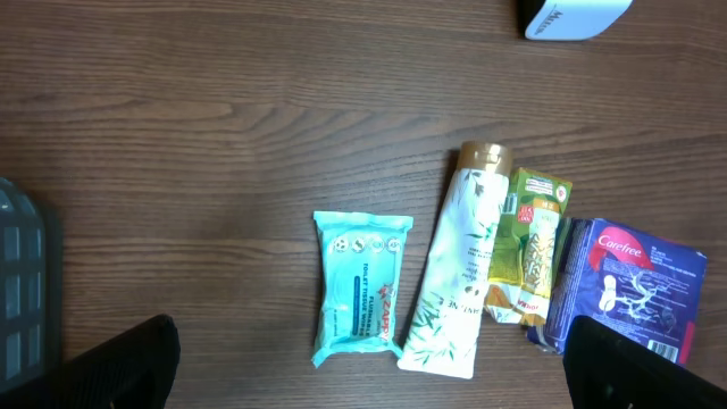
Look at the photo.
Along the approach direction, how far is the packet located at <361, 238> past the fingertips?
20.2 cm
From the jaws, how far left or right is the packet located at <361, 238>?
Left by 0.3 cm
